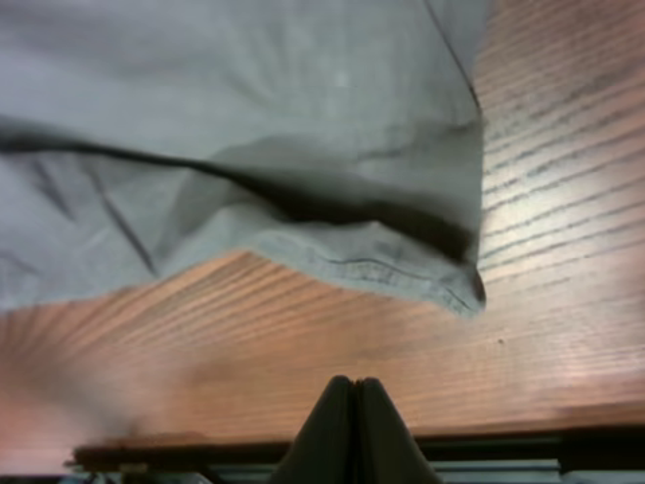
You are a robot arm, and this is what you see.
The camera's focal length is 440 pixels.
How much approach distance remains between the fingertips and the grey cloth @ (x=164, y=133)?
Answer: 11.2cm along the approach axis.
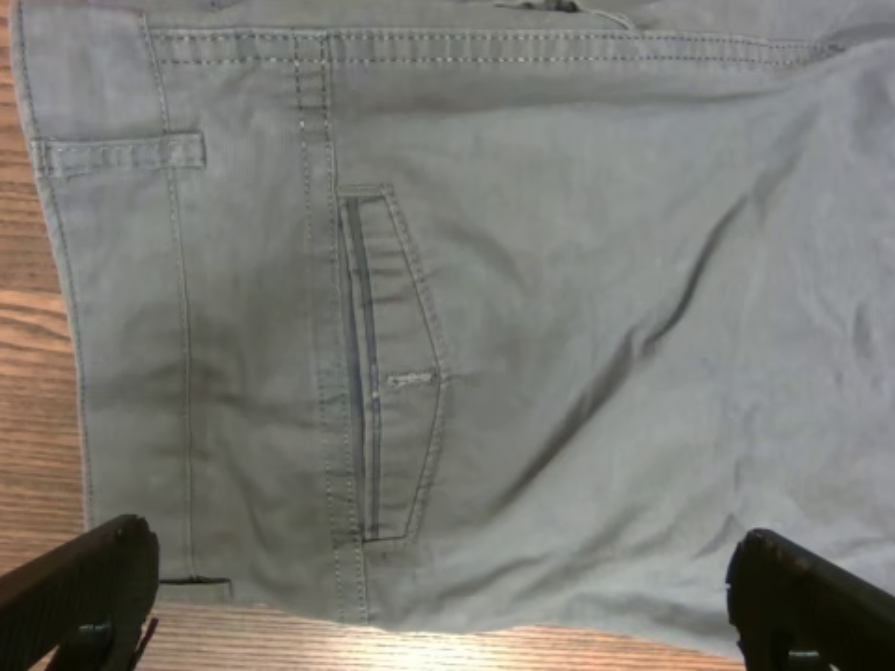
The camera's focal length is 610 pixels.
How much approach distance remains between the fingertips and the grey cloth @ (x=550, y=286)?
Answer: 16.7cm along the approach axis.
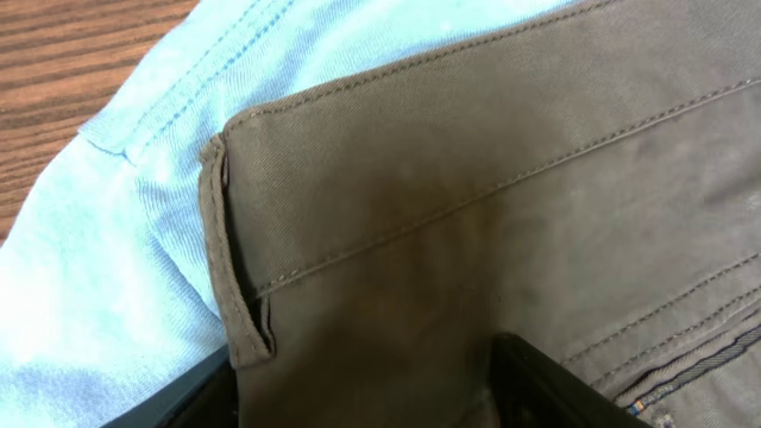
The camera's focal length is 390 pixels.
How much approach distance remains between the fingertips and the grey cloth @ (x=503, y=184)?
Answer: 2.6cm along the approach axis.
